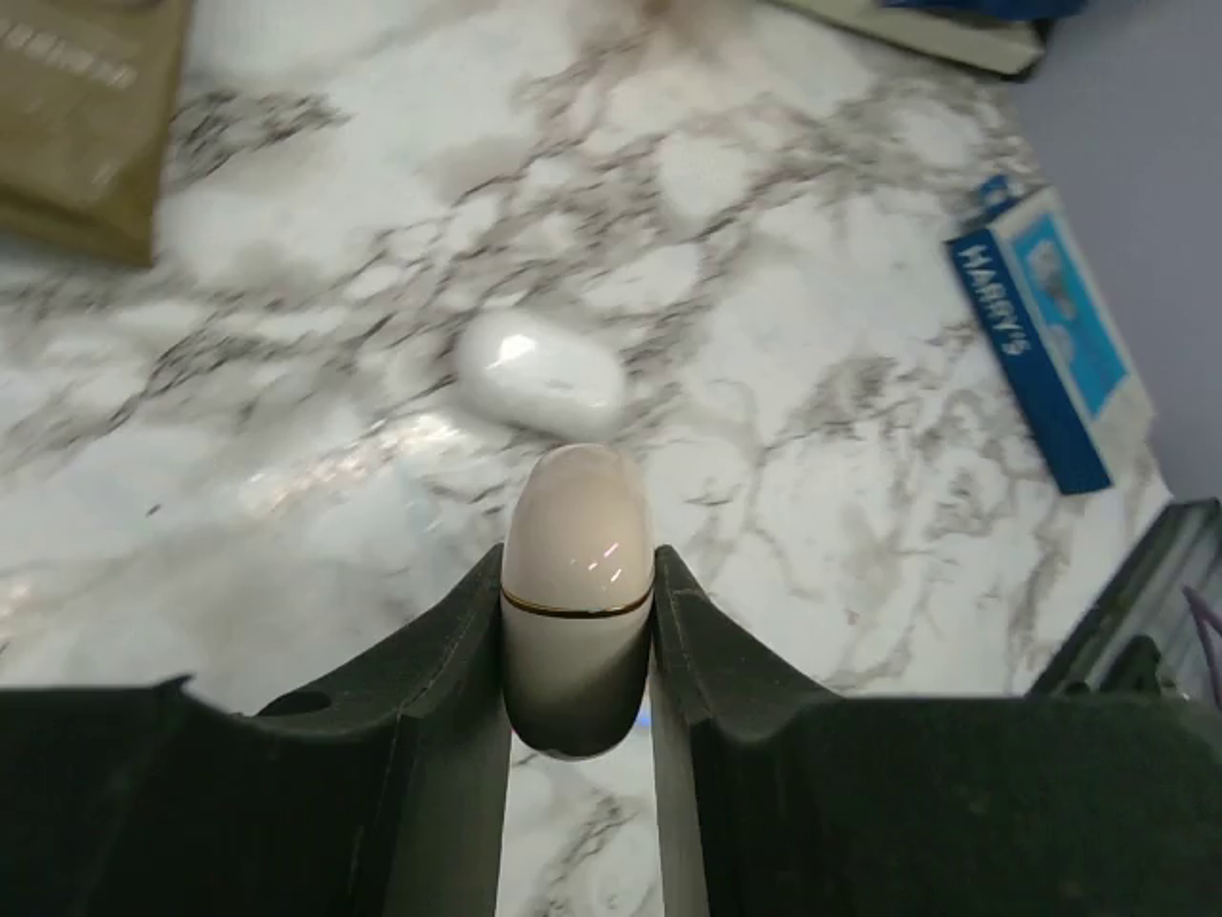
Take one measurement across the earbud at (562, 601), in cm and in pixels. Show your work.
Physical size: about 2.1 cm
Endpoints: (501, 601), (652, 601)
Size in the image = 652 - 501 = 151 px
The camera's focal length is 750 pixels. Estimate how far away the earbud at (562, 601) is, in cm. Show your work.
Distance from the camera = focal length * physical size / size in the image = 750 * 2.1 / 151 = 10.4 cm
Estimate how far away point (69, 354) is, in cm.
20.2
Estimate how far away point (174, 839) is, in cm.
3.7
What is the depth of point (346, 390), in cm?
24.3
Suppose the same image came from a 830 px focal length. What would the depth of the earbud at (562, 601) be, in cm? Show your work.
Distance from the camera = focal length * physical size / size in the image = 830 * 2.1 / 151 = 11.5 cm
